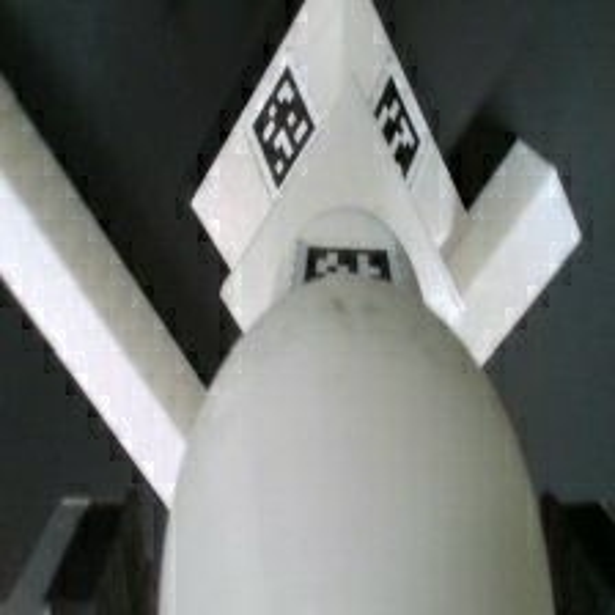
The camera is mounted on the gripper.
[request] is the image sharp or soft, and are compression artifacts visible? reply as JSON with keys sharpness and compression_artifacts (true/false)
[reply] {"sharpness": "soft", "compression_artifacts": true}
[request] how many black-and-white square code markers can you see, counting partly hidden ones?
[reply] three
[request] The spot at pixel column 344, row 440 to the surface at column 201, row 105, how far? (in centimeters)
[reply] Approximately 15.1 cm
[request] The surface at column 473, row 218 from the surface at column 146, row 207, distance? (in centimeters)
[reply] Approximately 14.3 cm
[request] Compare the spot at pixel column 344, row 440 with the surface at column 201, row 105: which one is closer to the camera?
[reply] The spot at pixel column 344, row 440
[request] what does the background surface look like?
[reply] plain, dark grey surface
